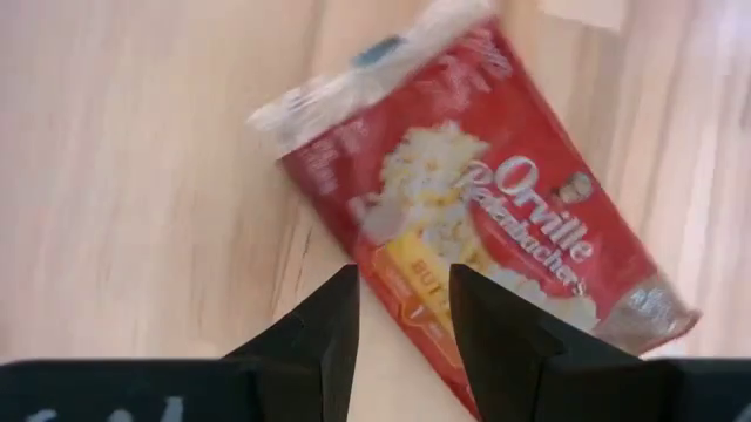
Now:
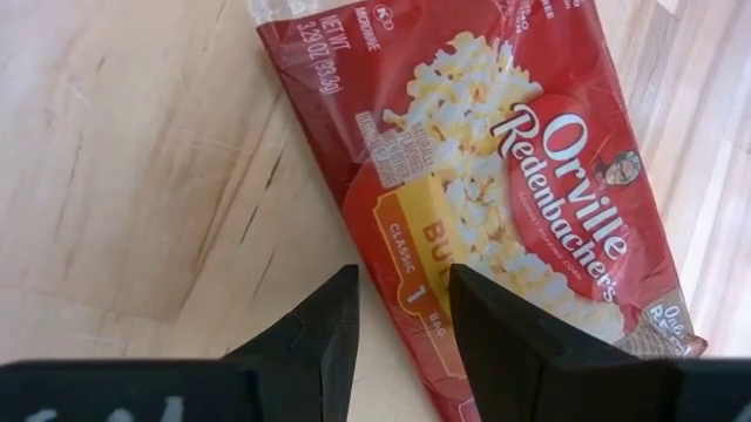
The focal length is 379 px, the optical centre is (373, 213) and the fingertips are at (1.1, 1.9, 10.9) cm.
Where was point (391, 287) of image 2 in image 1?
[397, 309]
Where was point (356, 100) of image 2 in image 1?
[347, 191]
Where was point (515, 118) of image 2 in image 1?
[469, 173]
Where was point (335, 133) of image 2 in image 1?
[338, 215]
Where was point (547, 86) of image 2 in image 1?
[492, 141]
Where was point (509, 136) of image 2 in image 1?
[467, 186]
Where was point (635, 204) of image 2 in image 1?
[595, 212]
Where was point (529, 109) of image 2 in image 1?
[480, 162]
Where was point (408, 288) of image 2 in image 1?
[410, 308]
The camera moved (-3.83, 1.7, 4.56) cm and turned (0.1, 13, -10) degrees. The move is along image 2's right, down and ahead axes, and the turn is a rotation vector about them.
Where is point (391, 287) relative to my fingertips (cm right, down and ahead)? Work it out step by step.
In image 1: (397, 309)
Lens distortion: small
Corrected for the turn = (397, 309) rotated by (-0.1, -13, 10) degrees = (293, 306)
Parallax in x = 293 - 391 = -98 px
Pixels from centre = 293 - 373 = -80 px
Depth = (focal length × move right - pixels from centre × move ahead) / parallax = (379 × (-3.83) - (-80) × 4.56) / (-98) = (-1451.57 - (-364.8)) / (-98) = -1086.77 / (-98) = 11.1 cm
Right of the camera = (x - centre x) × depth / focal length = (391 - 373) × 11.1 / 379 = 0.5 cm
Down from the camera = (y - centre y) × depth / focal length = (287 - 213) × 11.1 / 379 = 2.2 cm
From the fingertips = (right, down, depth) - fingertips = (0.5, 2.2, 11.1) - (1.1, 1.9, 10.9) = (-0.6, 0.3, 0.2) cm
If I closed now, would that point be between the fingertips? yes
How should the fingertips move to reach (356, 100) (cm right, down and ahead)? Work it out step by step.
In image 1: (347, 191)
Lens distortion: small
Corrected for the turn = (347, 191) rotated by (-0.1, -13, 10) degrees = (263, 179)
Parallax in x = 263 - 356 = -93 px
Pixels from centre = 263 - 373 = -110 px
Depth = (focal length × move right - pixels from centre × move ahead) / parallax = (379 × (-3.83) - (-110) × 4.56) / (-93) = (-1451.57 - (-501.6)) / (-93) = -949.97 / (-93) = 10.2 cm
Right of the camera = (x - centre x) × depth / focal length = (356 - 373) × 10.2 / 379 = -0.5 cm
Down from the camera = (y - centre y) × depth / focal length = (100 - 213) × 10.2 / 379 = -3.0 cm
From the fingertips = (right, down, depth) - fingertips = (-0.5, -3.0, 10.2) - (1.1, 1.9, 10.9) = (-1.6, -4.9, -0.7) cm
If I closed now, would that point be between the fingertips? no
